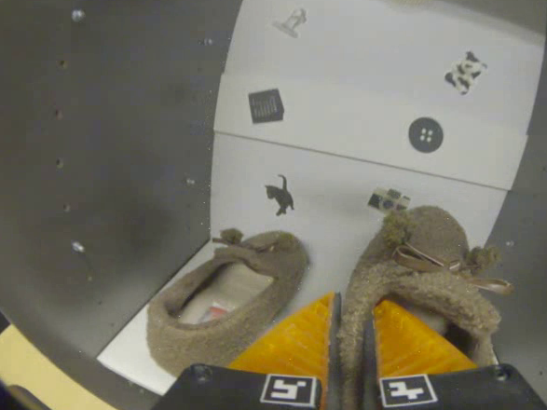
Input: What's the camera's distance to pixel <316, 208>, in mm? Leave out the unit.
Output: 345
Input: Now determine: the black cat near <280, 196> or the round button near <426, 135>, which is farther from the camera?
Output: black cat
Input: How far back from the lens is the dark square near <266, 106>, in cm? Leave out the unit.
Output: 31.4
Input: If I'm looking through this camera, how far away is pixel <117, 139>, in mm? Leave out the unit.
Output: 201
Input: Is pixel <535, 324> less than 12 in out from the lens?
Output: yep
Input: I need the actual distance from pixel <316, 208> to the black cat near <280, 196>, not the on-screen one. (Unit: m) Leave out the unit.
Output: 0.045
